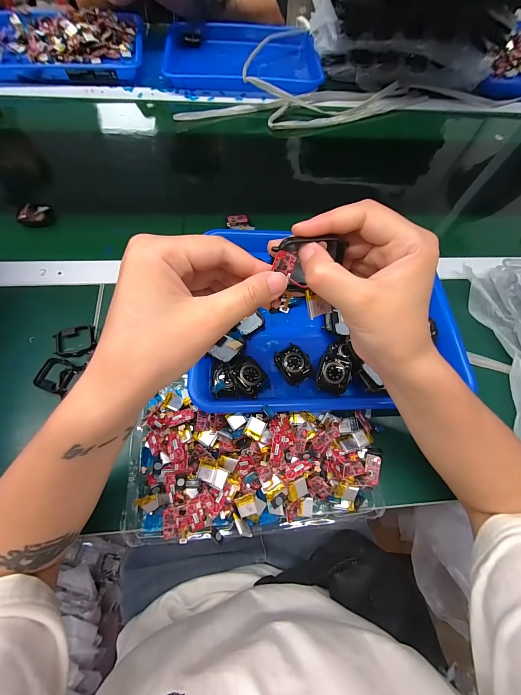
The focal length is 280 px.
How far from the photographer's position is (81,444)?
0.509ft

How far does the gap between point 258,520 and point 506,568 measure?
0.660 ft

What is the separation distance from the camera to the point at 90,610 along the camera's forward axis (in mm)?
606

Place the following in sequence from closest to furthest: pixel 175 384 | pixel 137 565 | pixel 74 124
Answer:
pixel 175 384, pixel 137 565, pixel 74 124

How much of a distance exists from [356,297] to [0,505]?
0.849 feet

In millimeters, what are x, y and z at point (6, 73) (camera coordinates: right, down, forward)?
(-494, -533, 554)

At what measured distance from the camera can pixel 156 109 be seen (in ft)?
2.54

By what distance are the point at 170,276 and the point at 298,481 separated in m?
0.23

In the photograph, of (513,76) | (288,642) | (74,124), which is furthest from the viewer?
(74,124)

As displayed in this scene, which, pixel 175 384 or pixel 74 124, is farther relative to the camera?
pixel 74 124

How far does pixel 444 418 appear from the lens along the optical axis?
0.21 meters

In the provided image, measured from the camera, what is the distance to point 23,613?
0.19 meters

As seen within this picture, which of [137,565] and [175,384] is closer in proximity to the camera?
[175,384]

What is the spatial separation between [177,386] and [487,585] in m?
0.33

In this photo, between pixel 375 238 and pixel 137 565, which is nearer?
pixel 375 238

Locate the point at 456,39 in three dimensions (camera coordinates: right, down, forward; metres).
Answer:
(0.384, -0.602, 0.556)

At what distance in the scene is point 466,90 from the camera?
641mm

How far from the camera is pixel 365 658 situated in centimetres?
21.2

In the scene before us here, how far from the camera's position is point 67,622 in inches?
22.43

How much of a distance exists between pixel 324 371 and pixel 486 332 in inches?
9.80

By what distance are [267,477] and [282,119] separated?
672mm

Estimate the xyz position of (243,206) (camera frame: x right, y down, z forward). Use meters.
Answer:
(-0.066, -0.556, 1.119)

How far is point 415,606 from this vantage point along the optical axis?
346mm
